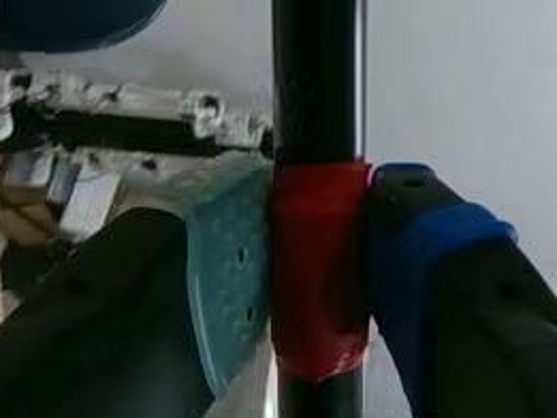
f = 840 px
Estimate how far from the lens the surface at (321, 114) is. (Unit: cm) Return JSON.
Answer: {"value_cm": 11.5}
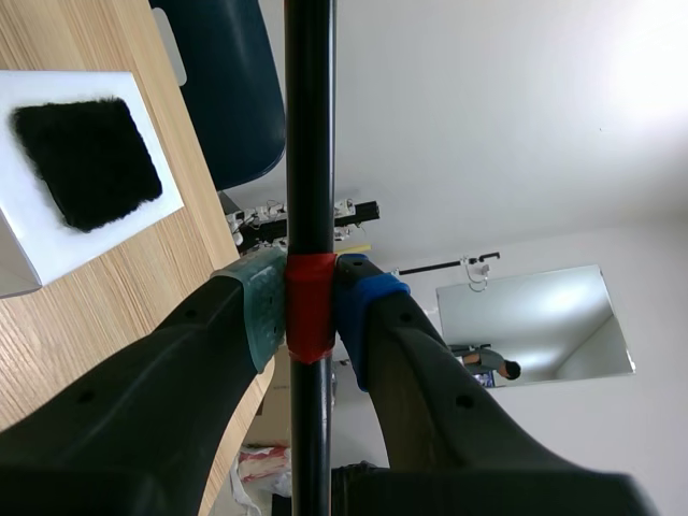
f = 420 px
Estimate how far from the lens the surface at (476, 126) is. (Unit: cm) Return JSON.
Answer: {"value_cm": 167.1}
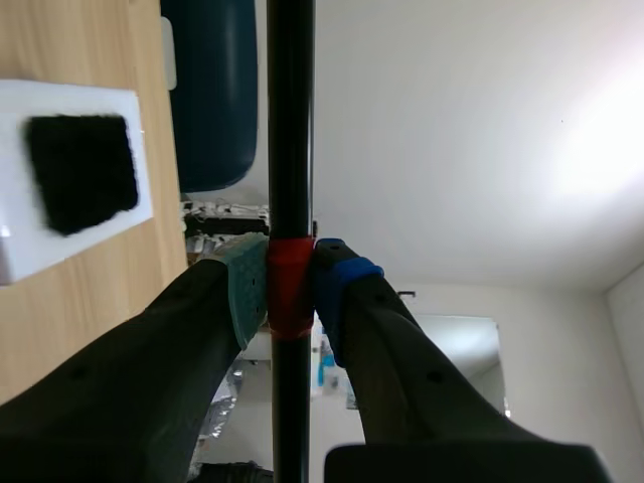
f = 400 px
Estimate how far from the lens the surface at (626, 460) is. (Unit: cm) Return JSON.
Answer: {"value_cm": 223.0}
